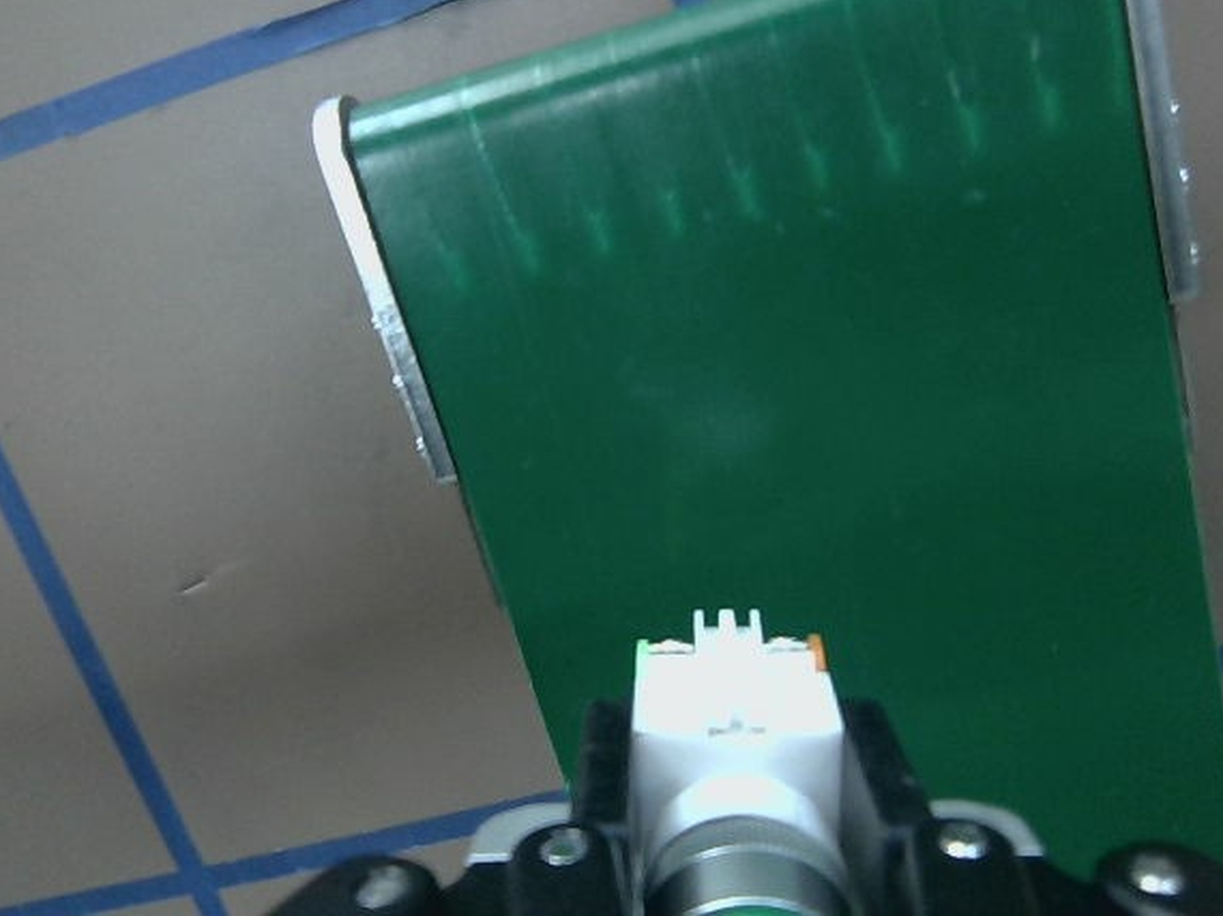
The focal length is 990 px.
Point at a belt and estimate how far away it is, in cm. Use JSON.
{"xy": [820, 359], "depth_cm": 20.4}
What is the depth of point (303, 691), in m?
0.314
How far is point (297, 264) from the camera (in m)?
0.277
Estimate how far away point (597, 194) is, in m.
0.197
